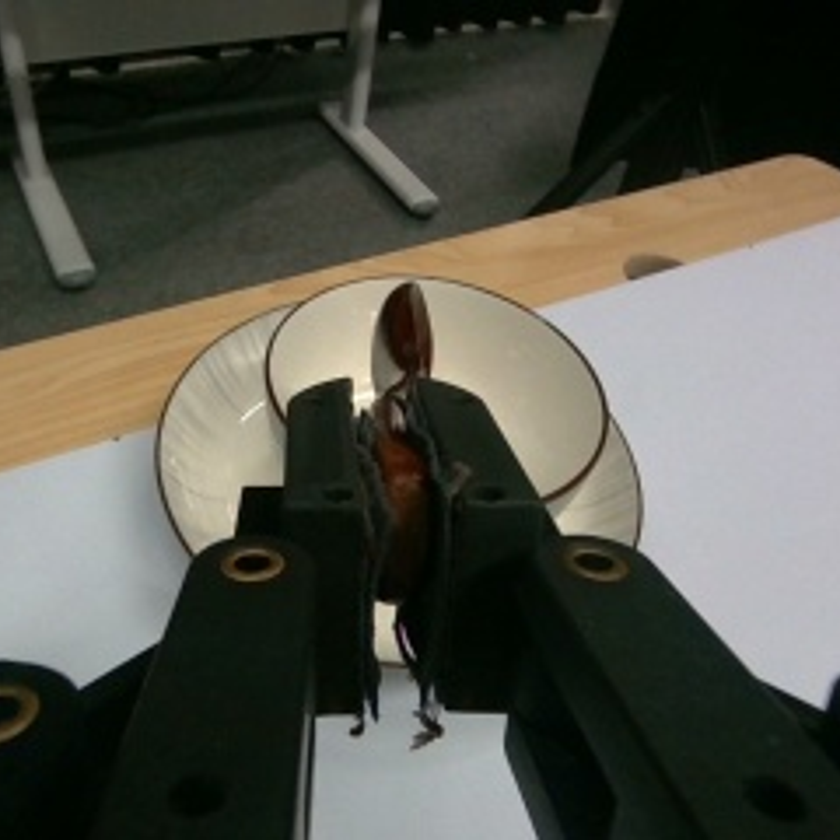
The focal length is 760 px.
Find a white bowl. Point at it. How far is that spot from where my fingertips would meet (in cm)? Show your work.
Where the fingertips would meet: at (373, 471), depth ~ 11.4 cm
White bowl: at (505, 358), depth ~ 28.5 cm
Ahead = object depth - fingertip depth = 28.5 - 11.4 = 17.1 cm
Right of the fingertips ~ 6.4 cm
Down from the fingertips ~ -3.1 cm
Distance = sqrt(ahead**2 + right**2 + down**2) = sqrt(17.1**2 + 6.4**2 + (-3.1)**2) = 18.5 cm
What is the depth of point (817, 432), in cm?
35.4
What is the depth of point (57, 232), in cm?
141.1
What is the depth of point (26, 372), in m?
0.370
